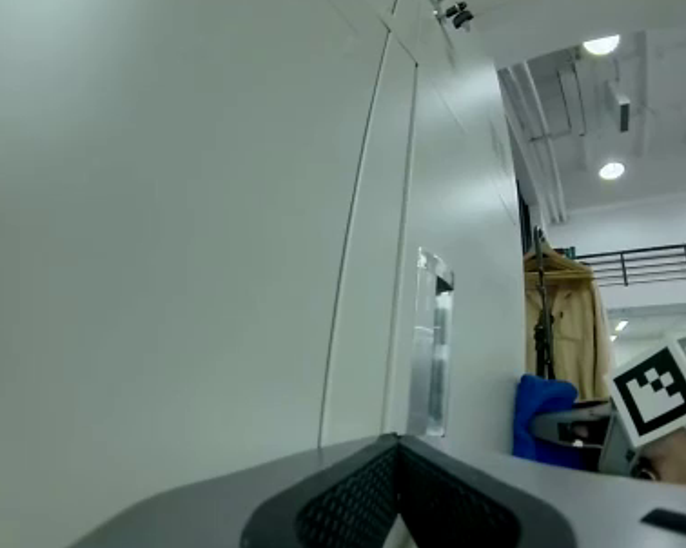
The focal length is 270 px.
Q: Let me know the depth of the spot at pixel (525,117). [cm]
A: Roughly 374.6 centimeters.
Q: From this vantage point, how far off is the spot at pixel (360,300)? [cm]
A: Roughly 10.1 centimeters.
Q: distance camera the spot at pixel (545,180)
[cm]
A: Roughly 455.4 centimeters.
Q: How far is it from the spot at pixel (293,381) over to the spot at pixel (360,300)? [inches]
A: Roughly 1.5 inches.
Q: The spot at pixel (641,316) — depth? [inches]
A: Roughly 131.6 inches.
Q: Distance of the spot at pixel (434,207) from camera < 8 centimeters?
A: No.
